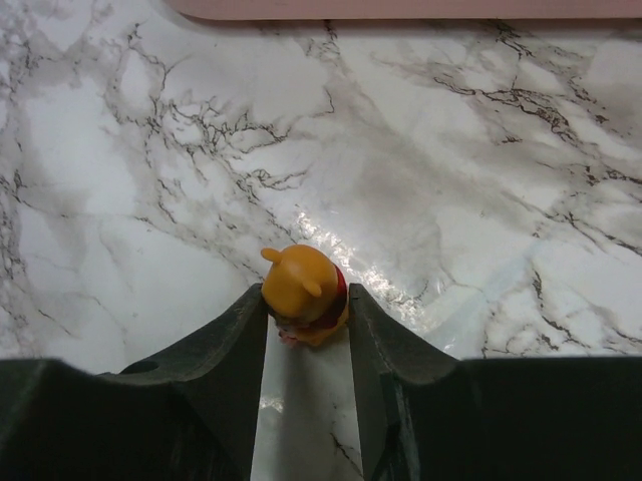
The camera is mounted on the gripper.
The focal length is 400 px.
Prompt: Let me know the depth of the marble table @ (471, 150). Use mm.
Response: Looks like 172 mm.

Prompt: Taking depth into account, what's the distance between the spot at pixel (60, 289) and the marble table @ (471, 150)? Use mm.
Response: I get 211 mm.

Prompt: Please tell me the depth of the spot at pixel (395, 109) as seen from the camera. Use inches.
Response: The spot at pixel (395, 109) sits about 7.4 in away.

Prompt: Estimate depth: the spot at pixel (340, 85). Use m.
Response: Depth: 0.200 m.

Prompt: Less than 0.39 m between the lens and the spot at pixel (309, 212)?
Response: yep

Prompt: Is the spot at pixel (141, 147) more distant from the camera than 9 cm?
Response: yep

